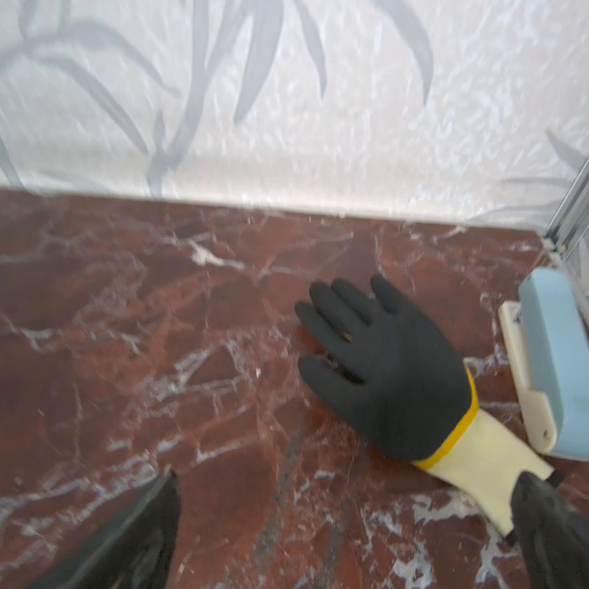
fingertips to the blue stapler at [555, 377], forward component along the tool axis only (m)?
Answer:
Along the tool axis, the blue stapler at [555, 377] sits beyond the tool tip by 0.136 metres.
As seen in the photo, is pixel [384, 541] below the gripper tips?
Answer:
Yes.
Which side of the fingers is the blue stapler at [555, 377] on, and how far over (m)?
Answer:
Lining my fingers up with the blue stapler at [555, 377] takes a sideways move of 0.165 metres to the right.
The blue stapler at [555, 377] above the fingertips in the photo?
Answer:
Yes.
